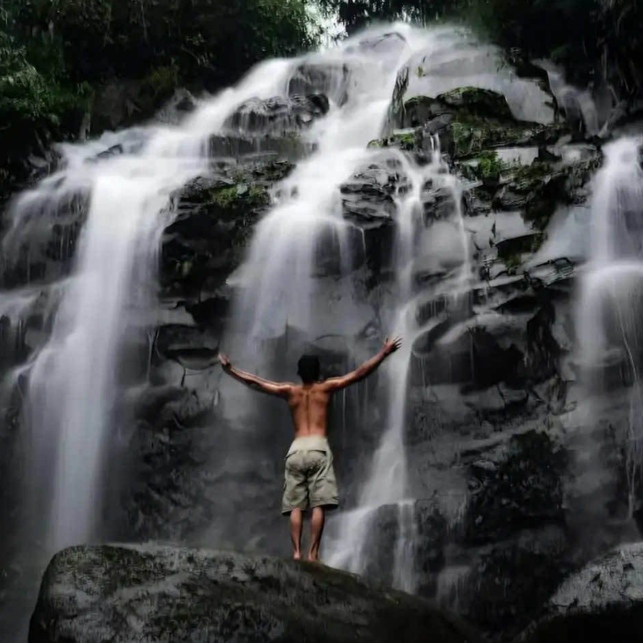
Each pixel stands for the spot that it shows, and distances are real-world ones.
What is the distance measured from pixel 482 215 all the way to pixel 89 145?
25.5ft

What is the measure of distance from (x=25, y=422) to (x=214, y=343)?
227 centimetres

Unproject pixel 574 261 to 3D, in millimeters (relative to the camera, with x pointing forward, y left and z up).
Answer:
(8551, -2712, 641)

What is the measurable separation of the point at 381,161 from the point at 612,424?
476cm

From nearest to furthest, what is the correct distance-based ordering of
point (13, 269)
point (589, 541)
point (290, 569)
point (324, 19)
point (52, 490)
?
point (290, 569) → point (589, 541) → point (52, 490) → point (13, 269) → point (324, 19)

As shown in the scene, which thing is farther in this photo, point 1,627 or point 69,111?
point 69,111

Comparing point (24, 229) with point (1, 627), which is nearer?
point (1, 627)

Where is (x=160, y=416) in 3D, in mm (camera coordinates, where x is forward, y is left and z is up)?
(8636, 1738, -1020)

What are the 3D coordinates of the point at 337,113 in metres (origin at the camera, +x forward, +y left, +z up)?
(14.16, -0.29, 3.68)

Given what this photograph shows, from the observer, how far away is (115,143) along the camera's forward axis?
46.3 ft

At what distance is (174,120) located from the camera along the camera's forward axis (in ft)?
49.5

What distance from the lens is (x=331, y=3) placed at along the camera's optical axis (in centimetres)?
2121

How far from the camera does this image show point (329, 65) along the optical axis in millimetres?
15725

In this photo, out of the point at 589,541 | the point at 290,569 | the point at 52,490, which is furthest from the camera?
the point at 52,490

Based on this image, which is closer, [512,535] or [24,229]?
[512,535]

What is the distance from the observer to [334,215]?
31.0ft

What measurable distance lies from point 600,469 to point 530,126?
5.39 m

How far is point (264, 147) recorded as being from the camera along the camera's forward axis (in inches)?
509

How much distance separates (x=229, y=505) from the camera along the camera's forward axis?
8.03 m

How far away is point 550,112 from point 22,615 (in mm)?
9758

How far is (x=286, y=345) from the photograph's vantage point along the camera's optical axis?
28.2ft

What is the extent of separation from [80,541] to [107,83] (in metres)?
10.7

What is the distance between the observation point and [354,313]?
28.7 ft
